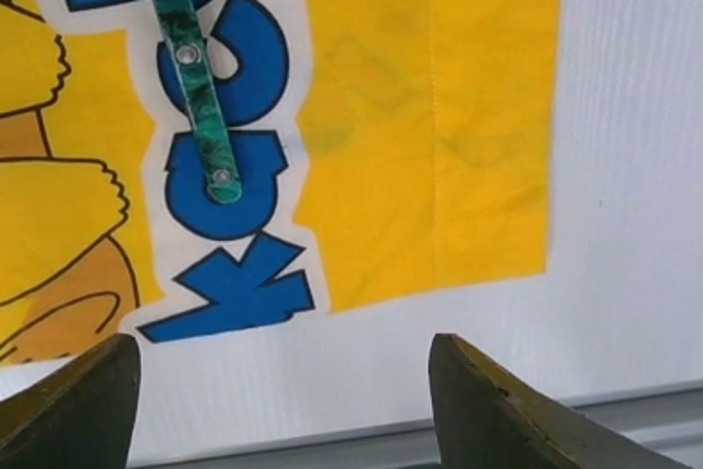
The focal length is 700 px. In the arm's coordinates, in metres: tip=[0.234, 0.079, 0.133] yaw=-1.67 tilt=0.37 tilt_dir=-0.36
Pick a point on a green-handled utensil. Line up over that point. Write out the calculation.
Green-handled utensil: pixel (186, 45)
Where the gripper would land: (252, 142)
Gap right in the image ~ -0.022 m
Gap up in the image ~ 0.036 m
Image right, in the arm's axes = (cos(yaw), sin(yaw)) = (cos(-1.67), sin(-1.67)) = (-0.099, -0.995)
Image up, in the arm's axes = (-sin(yaw), cos(yaw)) = (0.995, -0.099)
Move = gap right * image right + gap up * image up = -0.022 * (-0.099, -0.995) + 0.036 * (0.995, -0.099) = (0.038, 0.018) m
Goal = tip + move = (0.234, 0.079) + (0.038, 0.018) = (0.272, 0.097) m
Length of the move = sqrt(0.038**2 + 0.018**2) = 0.042 m
Lined up already (within 0.02 m)? 0.042 >= 0.02, so no
